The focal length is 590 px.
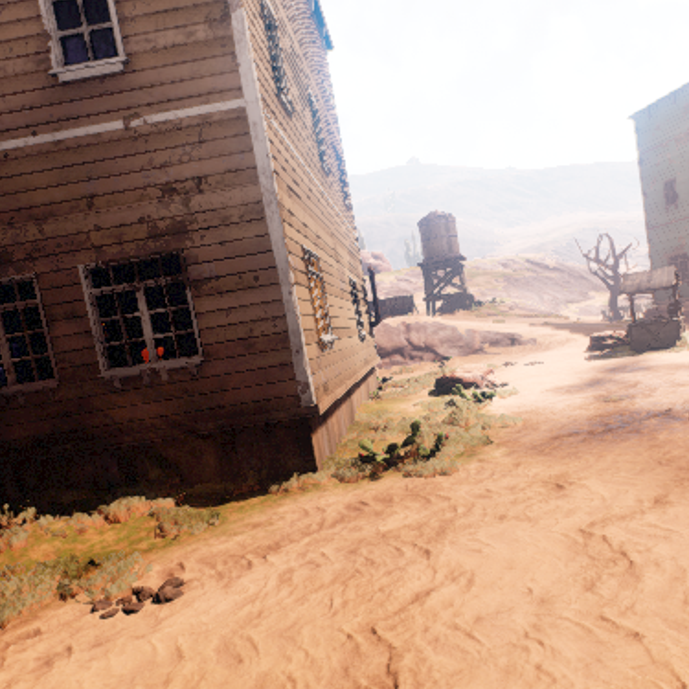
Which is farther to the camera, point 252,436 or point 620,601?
point 252,436

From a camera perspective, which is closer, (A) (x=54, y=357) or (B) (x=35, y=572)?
(B) (x=35, y=572)

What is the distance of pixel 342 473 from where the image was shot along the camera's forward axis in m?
7.61

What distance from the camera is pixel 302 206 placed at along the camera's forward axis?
10.1 m

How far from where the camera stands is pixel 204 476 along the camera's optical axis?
8.35m

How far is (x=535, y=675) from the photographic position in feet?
9.17

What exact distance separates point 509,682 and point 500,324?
89.1 feet

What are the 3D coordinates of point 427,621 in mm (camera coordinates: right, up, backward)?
(536, -1785, -3597)

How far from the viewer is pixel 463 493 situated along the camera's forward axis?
6149mm

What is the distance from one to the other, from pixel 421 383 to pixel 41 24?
39.7 ft

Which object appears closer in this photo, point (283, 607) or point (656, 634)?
point (656, 634)

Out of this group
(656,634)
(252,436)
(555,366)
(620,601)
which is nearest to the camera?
(656,634)

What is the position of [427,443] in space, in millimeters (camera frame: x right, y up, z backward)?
(1220, -1457, -8310)

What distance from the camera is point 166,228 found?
8.19 meters

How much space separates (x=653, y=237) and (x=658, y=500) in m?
30.8

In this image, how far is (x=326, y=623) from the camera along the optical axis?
383 cm

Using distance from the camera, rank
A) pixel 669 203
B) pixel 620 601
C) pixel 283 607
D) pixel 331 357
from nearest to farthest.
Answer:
1. pixel 620 601
2. pixel 283 607
3. pixel 331 357
4. pixel 669 203

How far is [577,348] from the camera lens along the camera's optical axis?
21.8m

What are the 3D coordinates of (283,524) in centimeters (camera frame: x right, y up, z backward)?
(-63, -196, -630)

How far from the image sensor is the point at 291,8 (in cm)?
1305

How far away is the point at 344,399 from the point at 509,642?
863 cm

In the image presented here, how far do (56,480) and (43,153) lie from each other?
4.40 m

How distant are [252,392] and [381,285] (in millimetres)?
46394
